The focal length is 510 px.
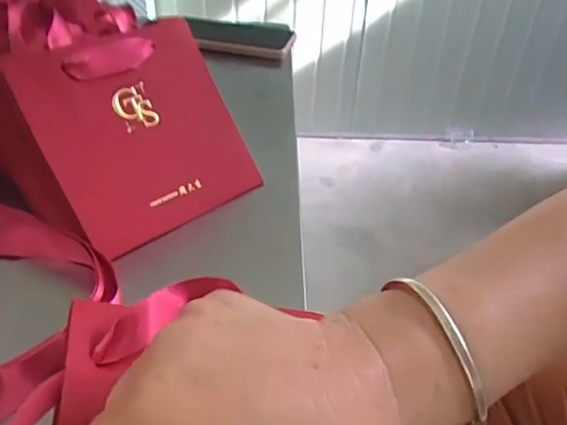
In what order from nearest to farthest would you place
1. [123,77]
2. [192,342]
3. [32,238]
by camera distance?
1. [192,342]
2. [32,238]
3. [123,77]

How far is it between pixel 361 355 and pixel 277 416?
0.036 metres

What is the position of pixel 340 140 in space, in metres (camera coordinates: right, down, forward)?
(0.224, -0.286, 2.026)

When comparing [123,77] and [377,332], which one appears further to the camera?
[123,77]

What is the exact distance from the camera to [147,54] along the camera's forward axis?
368mm

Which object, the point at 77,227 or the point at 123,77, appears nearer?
the point at 77,227

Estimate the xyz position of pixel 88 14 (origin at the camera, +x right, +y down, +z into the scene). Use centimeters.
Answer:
(-15.2, -15.5, 39.8)

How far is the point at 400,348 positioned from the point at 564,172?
2.138 meters

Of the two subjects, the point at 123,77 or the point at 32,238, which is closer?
the point at 32,238

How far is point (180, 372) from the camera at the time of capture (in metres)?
0.154

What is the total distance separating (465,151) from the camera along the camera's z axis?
2028 mm

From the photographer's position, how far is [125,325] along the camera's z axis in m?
0.241

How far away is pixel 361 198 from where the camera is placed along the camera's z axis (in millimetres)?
1804

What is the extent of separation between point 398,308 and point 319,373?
1.54 inches

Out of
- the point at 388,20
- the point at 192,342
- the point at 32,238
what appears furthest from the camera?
the point at 388,20

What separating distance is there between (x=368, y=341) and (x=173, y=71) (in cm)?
27.6

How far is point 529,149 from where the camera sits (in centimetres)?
210.0

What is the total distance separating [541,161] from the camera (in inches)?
80.57

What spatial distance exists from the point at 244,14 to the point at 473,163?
103.7 cm

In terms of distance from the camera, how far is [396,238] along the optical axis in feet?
5.513

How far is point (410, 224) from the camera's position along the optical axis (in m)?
1.784

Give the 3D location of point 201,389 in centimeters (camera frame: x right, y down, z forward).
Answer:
(-2.4, 5.2, 15.2)
